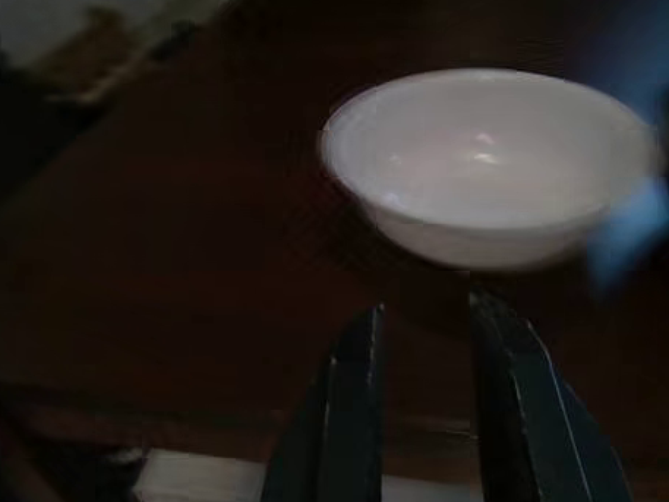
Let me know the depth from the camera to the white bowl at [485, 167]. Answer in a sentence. The image puts the white bowl at [485, 167] at a depth of 30.3 centimetres.
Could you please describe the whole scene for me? A shiny white bowl sits on a dark brown surface, with the two dark fingers of a gripper reaching in from the bottom of the view. A blurry blue shape is at the right edge, and some indistinct pale and brown shapes are in the upper left corner. The picture is dim and somewhat blurred.
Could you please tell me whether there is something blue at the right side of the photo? Yes, there is.
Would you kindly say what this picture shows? It shows a dark two-fingered gripper in front of a white bowl on a dark brown surface.
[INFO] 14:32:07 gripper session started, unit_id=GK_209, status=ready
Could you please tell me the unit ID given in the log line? GK_209
